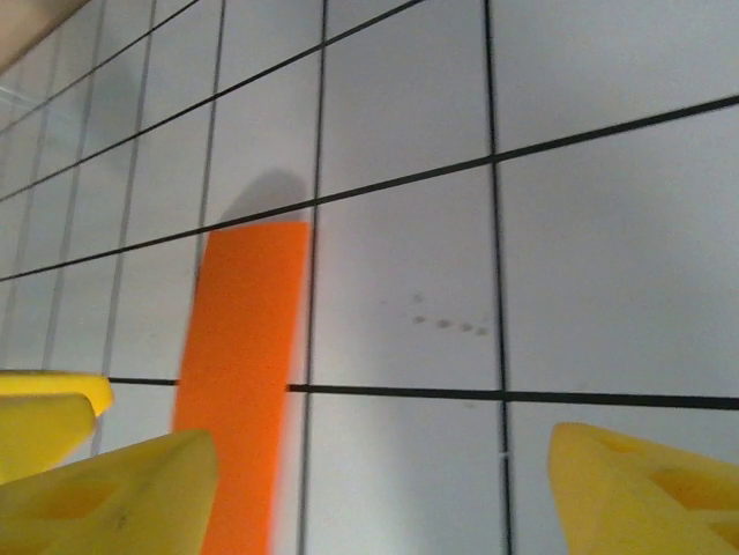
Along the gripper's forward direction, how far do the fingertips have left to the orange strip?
147 mm

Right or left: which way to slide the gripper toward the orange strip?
left

